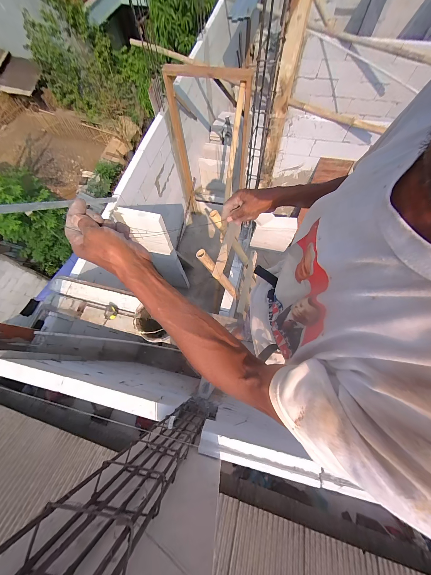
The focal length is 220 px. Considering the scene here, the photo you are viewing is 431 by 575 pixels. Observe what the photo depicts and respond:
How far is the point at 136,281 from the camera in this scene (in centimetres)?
30.3

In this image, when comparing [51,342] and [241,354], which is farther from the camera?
[51,342]

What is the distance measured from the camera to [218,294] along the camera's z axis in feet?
8.954

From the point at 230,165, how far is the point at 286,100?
664mm

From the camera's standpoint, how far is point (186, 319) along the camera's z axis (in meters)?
0.319

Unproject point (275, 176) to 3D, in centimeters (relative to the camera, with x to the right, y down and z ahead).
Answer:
(70.7, -131.8, 255.2)

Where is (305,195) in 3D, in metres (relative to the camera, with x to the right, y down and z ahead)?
(0.206, -0.210, 0.491)

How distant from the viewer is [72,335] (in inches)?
65.11

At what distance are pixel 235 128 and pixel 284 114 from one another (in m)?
0.440

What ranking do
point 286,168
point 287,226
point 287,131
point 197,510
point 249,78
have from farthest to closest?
point 287,226 > point 286,168 > point 287,131 > point 249,78 > point 197,510

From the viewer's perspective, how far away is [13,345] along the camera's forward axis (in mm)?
1285

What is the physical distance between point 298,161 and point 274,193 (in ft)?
7.463

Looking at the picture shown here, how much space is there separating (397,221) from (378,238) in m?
0.019

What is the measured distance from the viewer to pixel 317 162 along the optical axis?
2249mm

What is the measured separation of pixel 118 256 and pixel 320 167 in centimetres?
263.7

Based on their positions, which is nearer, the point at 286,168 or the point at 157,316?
the point at 157,316

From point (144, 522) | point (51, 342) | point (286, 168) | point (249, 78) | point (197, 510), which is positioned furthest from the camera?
point (286, 168)

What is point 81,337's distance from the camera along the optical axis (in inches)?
67.85

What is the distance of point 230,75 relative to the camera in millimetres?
1856

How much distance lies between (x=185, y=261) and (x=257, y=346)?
2.350 m

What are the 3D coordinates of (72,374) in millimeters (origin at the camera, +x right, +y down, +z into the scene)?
(-734, 447, 1104)

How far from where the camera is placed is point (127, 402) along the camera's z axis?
1009 millimetres

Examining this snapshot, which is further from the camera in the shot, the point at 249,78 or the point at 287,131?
the point at 287,131
